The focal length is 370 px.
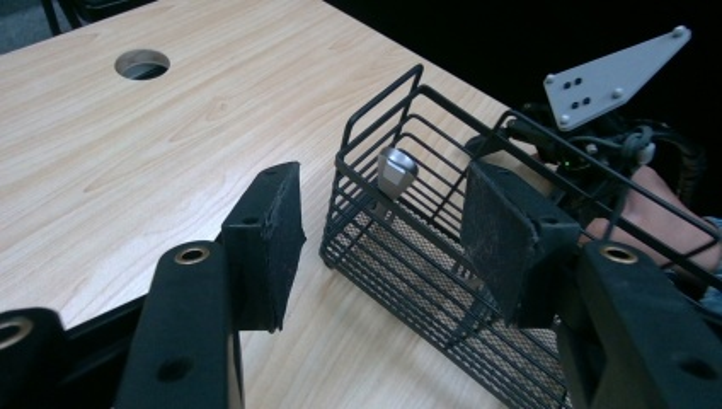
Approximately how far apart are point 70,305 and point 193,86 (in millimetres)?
224

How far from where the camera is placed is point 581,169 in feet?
0.90

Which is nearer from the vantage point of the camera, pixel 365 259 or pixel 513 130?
pixel 365 259

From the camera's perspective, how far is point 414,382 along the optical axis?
24.7 cm

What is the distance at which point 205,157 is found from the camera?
1.044ft

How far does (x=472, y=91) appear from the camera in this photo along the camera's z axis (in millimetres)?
443

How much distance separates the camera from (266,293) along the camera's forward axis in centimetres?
8.2

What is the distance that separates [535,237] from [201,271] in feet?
0.22

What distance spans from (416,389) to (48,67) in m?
0.43

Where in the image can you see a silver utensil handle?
[395,171]

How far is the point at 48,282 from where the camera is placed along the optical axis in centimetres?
24.0

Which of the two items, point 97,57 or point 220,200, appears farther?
point 97,57

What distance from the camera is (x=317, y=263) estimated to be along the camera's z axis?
0.28 m

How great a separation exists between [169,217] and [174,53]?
20.3 cm

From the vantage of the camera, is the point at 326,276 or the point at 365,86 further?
the point at 365,86

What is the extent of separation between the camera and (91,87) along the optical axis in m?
0.34

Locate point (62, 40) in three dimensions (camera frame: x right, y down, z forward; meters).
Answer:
(-0.300, -0.165, 0.368)

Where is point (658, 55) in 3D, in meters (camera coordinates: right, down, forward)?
(0.190, -0.095, 0.234)

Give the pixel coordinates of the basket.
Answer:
(409,263)
